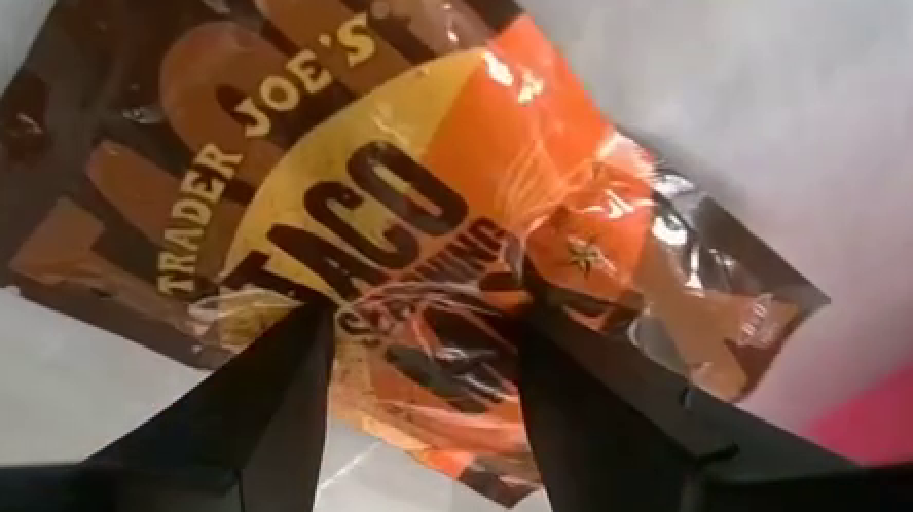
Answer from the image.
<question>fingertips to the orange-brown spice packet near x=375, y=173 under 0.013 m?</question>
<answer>no</answer>
